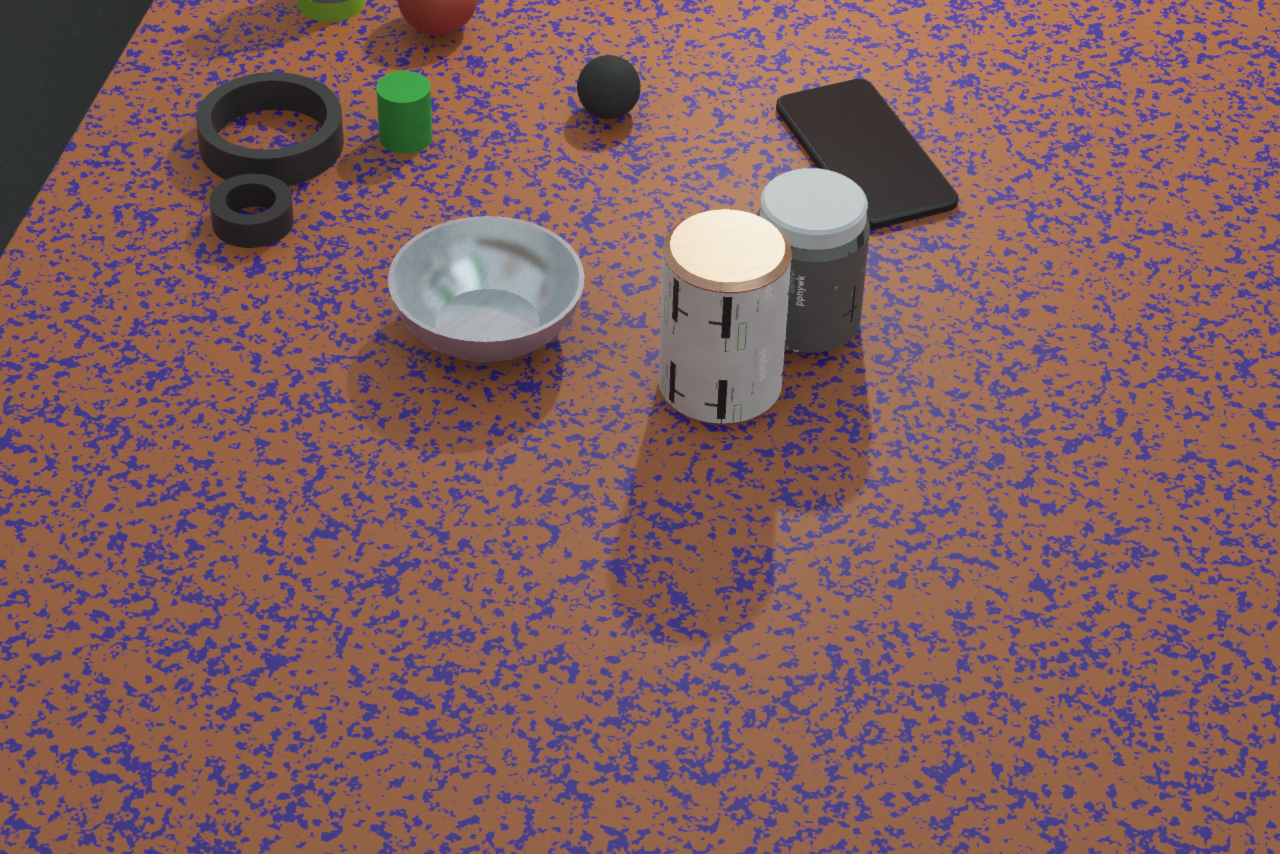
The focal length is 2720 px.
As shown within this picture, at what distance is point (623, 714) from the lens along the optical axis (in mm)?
1446

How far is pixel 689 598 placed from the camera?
1509 millimetres

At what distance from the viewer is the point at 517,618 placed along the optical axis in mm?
1495

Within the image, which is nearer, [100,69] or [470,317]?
[470,317]

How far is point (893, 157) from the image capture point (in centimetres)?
179.5

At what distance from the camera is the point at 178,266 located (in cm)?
171.0

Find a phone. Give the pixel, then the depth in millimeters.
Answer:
[868,150], 1800 millimeters

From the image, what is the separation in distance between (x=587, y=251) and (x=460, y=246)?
0.285 ft

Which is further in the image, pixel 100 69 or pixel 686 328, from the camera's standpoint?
pixel 100 69

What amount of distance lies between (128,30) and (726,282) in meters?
2.100

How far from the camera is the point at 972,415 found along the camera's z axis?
1.624m

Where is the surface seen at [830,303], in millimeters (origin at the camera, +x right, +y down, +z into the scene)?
(114, -74, 1629)

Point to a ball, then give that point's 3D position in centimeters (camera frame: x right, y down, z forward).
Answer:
(608, 87), at (-2.1, -22.5, 180.2)

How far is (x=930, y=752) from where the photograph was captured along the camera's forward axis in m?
1.431

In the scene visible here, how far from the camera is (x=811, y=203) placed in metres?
1.613

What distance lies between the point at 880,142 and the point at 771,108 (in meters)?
0.085

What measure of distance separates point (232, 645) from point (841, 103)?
0.609 meters

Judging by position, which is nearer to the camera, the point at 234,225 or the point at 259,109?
the point at 234,225

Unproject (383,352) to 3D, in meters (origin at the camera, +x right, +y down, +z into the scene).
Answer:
(-0.156, -0.045, 1.655)
